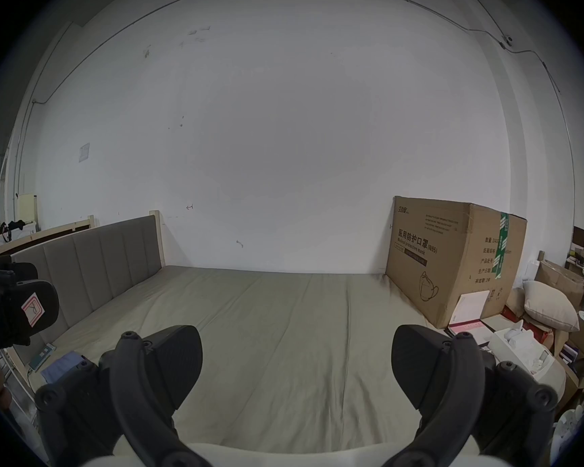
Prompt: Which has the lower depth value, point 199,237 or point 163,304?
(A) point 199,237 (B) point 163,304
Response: B

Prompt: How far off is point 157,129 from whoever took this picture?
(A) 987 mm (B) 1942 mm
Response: A

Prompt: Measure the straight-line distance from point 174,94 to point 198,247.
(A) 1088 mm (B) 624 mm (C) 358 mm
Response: A

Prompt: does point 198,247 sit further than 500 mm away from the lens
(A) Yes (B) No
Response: A

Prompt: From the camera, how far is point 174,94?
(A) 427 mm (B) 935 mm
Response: B

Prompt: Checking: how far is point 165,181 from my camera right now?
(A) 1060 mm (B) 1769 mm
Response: A

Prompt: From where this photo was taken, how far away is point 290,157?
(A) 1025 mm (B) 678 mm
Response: A

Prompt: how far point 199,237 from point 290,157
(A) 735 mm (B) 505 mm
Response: A

